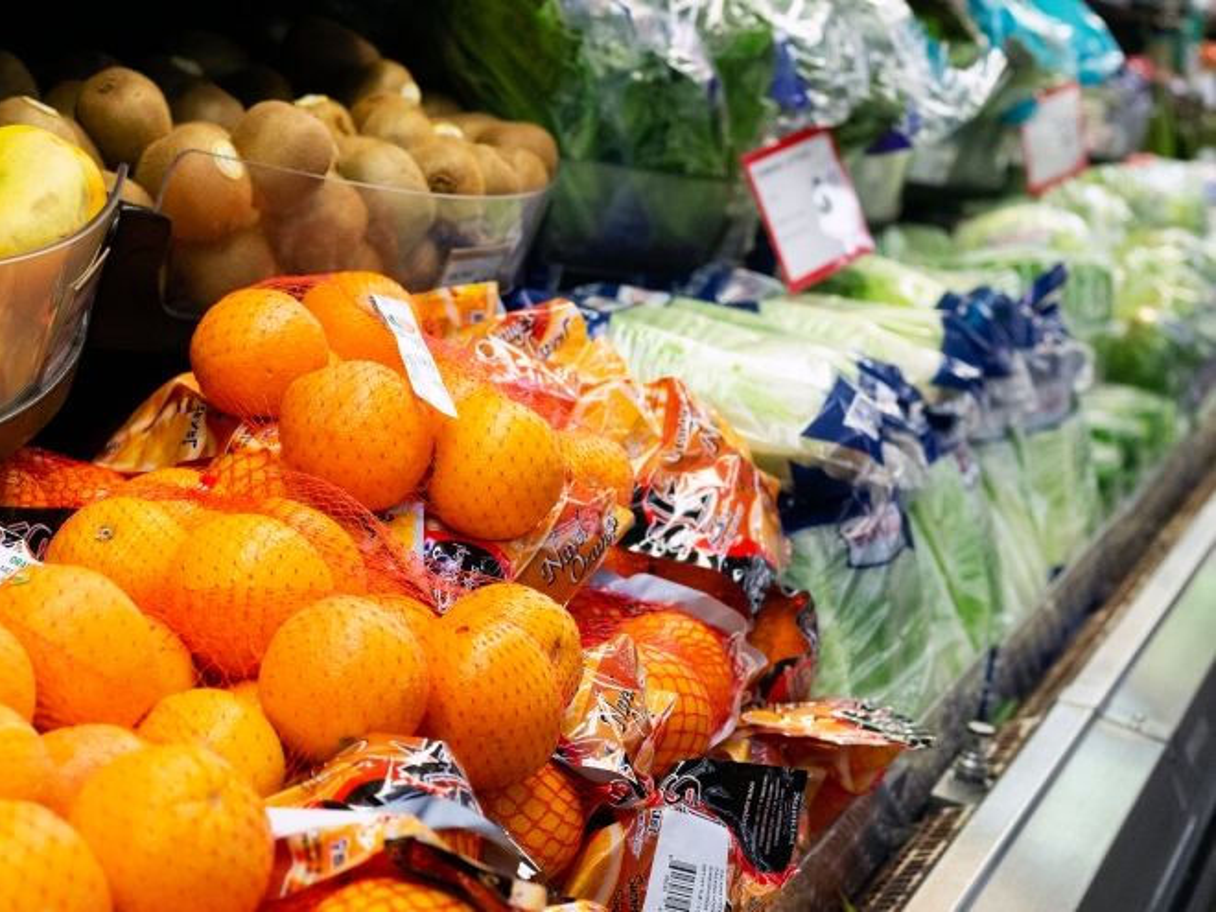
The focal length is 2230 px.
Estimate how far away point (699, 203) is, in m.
1.617
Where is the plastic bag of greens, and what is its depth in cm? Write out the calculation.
Location: (872, 599)
Edges: (807, 476), (929, 706)
Size in pixels = sqrt((929 - 807)^2 + (706 - 476)^2) = 260 px
True size: about 16.2 cm
Distance from the camera = focal length * true size / size in pixels = 2230 * 16.2 / 260 = 138.9 cm
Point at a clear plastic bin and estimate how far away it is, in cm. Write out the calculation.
Location: (345, 234)
Edges: (172, 242), (537, 227)
Size in pixels = sqrt((537 - 172)^2 + (242 - 227)^2) = 365 px
True size: about 20.2 cm
Distance from the camera = focal length * true size / size in pixels = 2230 * 20.2 / 365 = 123.4 cm
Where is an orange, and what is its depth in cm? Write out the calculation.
Location: (89, 645)
Edges: (4, 583), (161, 699)
Size in pixels = sqrt((161 - 4)^2 + (699 - 583)^2) = 195 px
True size: about 8.2 cm
Distance from the camera = focal length * true size / size in pixels = 2230 * 8.2 / 195 = 93.8 cm
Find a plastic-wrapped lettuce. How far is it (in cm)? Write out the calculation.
Location: (774, 391)
Edges: (616, 314), (918, 465)
Size in pixels = sqrt((918 - 616)^2 + (465 - 314)^2) = 338 px
True size: about 21.3 cm
Distance from the camera = focal length * true size / size in pixels = 2230 * 21.3 / 338 = 140.5 cm
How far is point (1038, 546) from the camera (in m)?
1.707
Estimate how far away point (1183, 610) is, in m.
1.515
